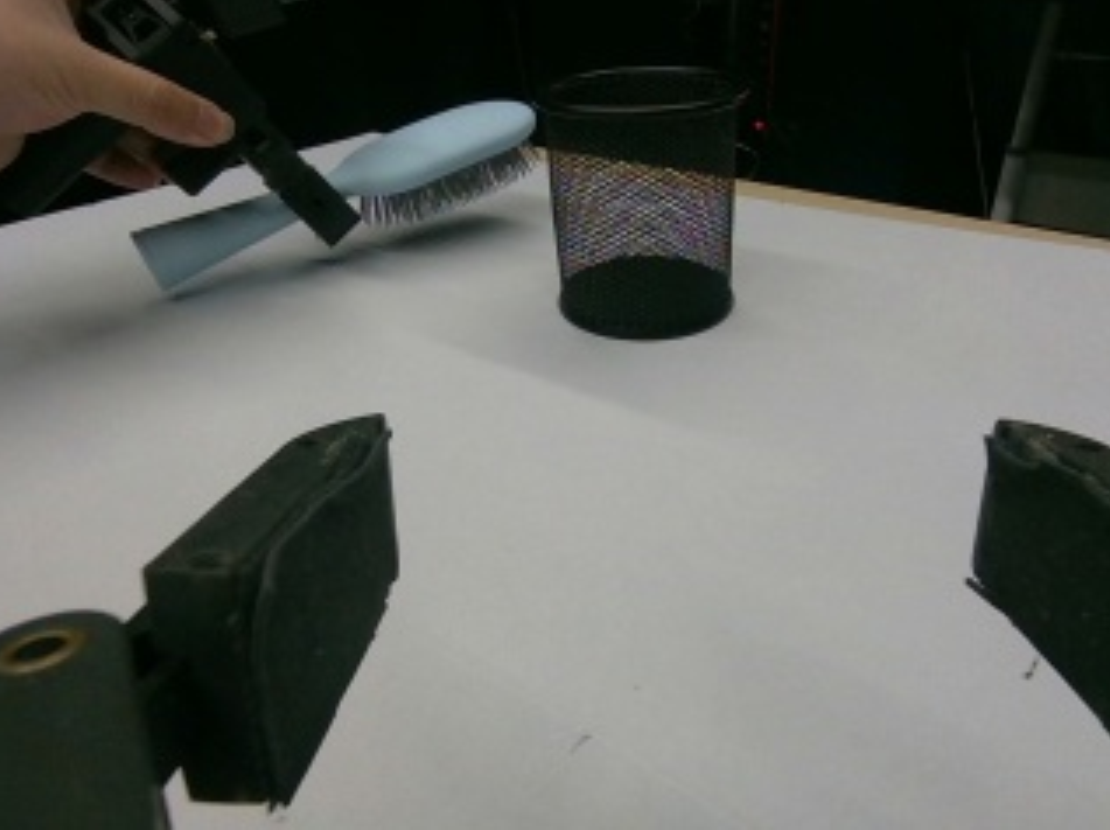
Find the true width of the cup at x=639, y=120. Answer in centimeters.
Approx. 8cm

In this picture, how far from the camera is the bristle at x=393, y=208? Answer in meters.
Approx. 0.42m

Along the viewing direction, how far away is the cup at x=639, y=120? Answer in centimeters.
Approx. 28cm

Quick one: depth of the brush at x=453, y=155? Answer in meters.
Approx. 0.41m

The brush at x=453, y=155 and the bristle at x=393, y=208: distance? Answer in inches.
Approx. 2in

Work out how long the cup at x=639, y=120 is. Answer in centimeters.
Approx. 13cm

